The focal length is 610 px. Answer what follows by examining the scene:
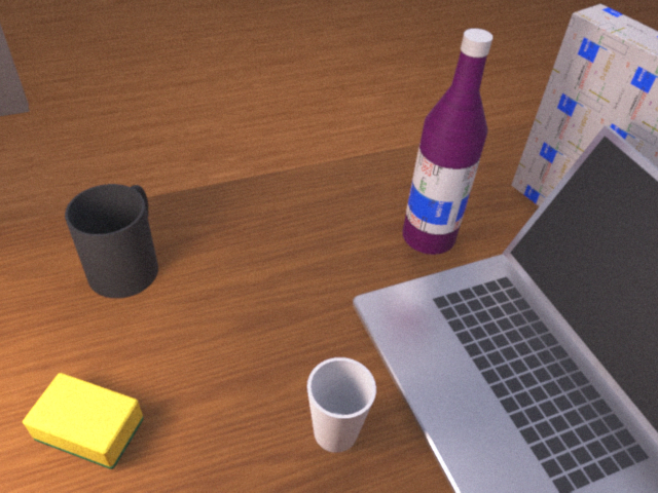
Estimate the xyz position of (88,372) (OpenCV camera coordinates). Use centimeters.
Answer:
(-27.1, 14.2, 68.1)

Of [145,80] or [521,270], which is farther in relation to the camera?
[145,80]

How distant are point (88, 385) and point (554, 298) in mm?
551

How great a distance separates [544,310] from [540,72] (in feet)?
7.28

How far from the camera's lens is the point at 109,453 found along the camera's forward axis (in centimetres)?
58.6

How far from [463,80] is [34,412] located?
1.859ft

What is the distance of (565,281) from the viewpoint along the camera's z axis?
74.6cm

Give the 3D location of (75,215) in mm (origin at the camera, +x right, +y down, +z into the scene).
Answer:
(-304, -38, 723)

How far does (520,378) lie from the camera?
69.2 centimetres

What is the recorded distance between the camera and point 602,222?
2.332 feet

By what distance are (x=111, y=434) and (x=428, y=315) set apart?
38.3 cm

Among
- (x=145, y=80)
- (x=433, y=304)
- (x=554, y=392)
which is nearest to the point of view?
(x=554, y=392)

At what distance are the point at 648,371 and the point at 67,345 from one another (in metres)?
0.65

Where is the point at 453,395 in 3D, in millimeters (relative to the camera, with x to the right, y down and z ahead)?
(138, 165, 673)

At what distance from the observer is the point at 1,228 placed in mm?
827

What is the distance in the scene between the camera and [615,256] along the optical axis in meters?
0.70

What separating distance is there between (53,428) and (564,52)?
0.74 meters

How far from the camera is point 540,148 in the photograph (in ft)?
2.86

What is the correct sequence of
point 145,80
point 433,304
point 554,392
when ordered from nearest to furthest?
point 554,392, point 433,304, point 145,80

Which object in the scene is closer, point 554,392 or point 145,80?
point 554,392

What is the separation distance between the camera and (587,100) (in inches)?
30.63

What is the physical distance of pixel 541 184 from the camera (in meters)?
0.90
